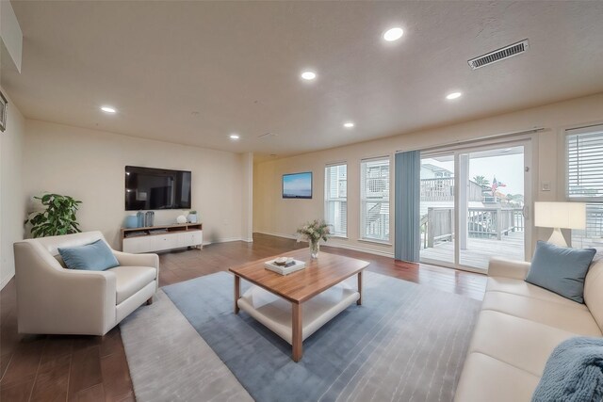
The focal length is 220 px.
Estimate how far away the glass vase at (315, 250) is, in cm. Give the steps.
Opposite edges: (314, 239), (314, 259)
Physical size ≈ 24.4 cm
Size in pixels = 259 - 239 = 20 px
Depth = focal length · physical size / size in pixels = 220 · 24.4 / 20 = 268.4 cm
